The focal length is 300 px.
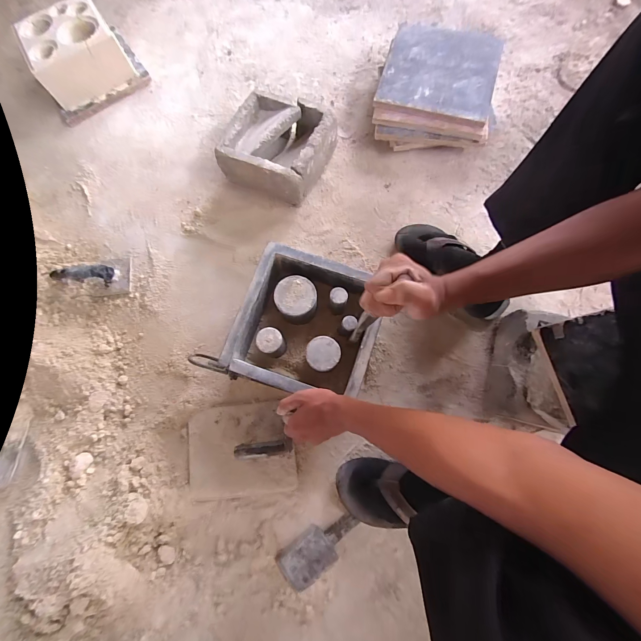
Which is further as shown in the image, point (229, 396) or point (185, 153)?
point (185, 153)

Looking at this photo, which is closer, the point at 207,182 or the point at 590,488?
the point at 590,488

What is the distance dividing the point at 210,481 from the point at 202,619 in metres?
0.213

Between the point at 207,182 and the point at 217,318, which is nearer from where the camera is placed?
the point at 217,318

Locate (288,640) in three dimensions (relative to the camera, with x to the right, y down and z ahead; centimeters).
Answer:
(-5.6, 55.1, 51.6)

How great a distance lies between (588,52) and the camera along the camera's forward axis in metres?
0.789

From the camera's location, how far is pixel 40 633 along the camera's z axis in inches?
19.88

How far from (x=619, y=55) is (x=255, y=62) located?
2.573 feet

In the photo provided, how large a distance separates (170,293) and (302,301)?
32.7 centimetres

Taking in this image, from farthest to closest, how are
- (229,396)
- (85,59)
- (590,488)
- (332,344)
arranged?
(85,59) > (229,396) > (332,344) > (590,488)

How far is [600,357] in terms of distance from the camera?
448mm

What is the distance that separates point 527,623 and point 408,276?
0.875ft

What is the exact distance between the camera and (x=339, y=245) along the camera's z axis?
0.684m

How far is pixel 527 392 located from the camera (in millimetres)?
505

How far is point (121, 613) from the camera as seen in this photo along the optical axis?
0.520 meters

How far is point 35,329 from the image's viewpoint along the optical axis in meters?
0.630

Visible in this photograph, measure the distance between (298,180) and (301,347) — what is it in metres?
0.352

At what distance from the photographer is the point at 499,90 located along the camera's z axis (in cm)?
77.7

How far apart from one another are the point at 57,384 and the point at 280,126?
70.6 cm

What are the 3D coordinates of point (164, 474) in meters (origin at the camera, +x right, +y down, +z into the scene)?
(-0.300, 0.297, 0.578)

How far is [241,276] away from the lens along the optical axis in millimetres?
673

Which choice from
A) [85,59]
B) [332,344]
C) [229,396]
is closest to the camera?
[332,344]

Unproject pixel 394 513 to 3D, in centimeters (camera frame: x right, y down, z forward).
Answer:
(12.5, 32.6, 50.6)
